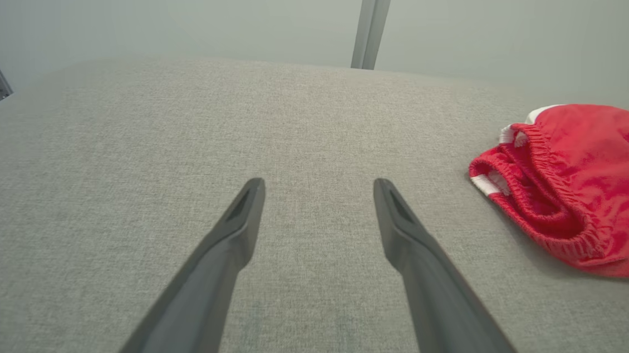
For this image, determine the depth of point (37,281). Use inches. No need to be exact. 6 inches.
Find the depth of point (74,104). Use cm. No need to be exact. 28 centimeters.
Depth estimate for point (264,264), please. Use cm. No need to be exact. 17 centimeters.
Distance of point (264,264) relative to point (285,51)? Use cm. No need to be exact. 67 centimeters.
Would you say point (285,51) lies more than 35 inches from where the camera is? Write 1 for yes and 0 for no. 0
